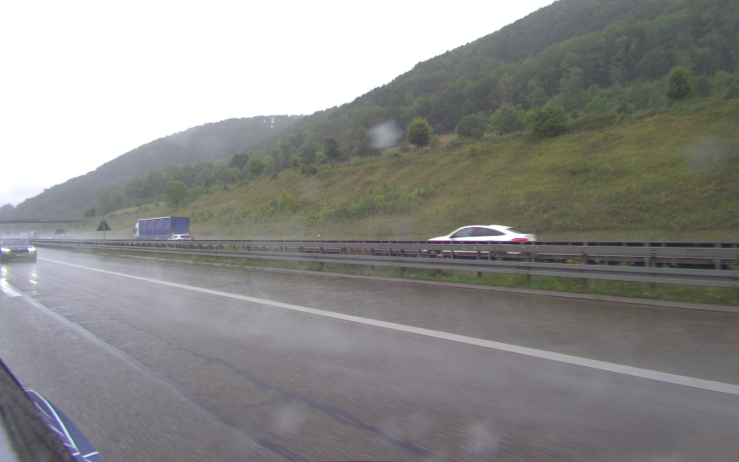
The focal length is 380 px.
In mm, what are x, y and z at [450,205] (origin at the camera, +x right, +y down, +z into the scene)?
(9685, -2621, 42944)

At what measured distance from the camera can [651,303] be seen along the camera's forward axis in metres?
7.82

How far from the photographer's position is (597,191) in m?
34.3

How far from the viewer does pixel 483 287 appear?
33.6 feet

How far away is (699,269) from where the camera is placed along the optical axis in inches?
289

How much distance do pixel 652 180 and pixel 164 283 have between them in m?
36.9

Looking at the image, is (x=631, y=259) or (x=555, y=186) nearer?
(x=631, y=259)

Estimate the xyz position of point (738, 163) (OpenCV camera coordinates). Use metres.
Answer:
(29.44, -5.03, 30.13)

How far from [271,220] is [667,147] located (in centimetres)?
5208

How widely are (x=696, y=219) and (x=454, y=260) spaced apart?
23.8 m

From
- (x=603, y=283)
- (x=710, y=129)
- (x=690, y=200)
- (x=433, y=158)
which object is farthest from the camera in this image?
(x=433, y=158)

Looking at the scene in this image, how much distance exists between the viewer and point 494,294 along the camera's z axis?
10.2m

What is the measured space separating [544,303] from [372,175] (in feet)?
203

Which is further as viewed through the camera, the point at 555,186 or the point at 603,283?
the point at 555,186

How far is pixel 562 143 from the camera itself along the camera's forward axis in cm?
4889

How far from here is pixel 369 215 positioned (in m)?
49.8

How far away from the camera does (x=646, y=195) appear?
98.6 feet

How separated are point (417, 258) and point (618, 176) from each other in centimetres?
3027

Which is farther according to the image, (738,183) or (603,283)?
(738,183)

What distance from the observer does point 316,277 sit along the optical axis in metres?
14.8

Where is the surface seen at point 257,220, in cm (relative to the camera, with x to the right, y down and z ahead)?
(-1851, -162, 6698)

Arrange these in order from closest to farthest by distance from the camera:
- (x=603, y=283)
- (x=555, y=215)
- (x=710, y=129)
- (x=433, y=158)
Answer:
(x=603, y=283)
(x=555, y=215)
(x=710, y=129)
(x=433, y=158)

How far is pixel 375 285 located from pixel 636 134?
44.5 m
